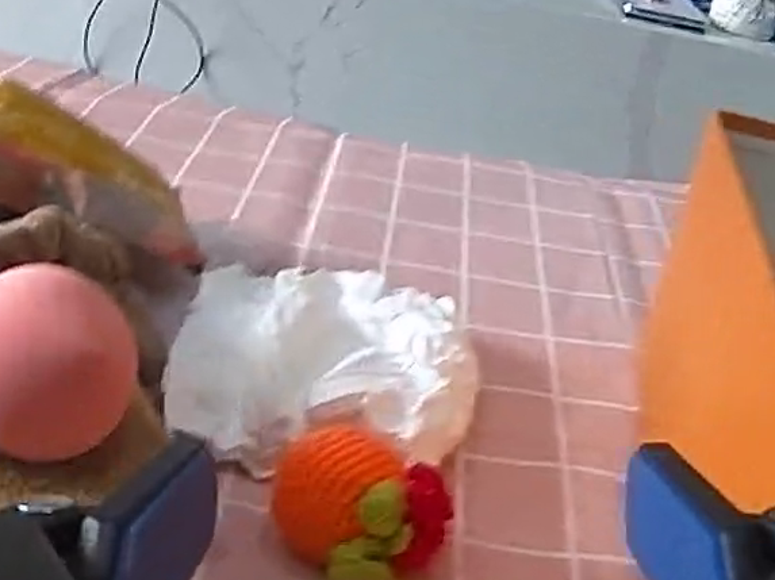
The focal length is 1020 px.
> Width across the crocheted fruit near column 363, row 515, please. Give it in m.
0.053 m
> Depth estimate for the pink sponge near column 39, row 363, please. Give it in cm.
24.4 cm
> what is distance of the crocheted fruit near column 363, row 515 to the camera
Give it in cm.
27.4 cm
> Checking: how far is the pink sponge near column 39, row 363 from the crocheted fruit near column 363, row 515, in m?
0.098 m
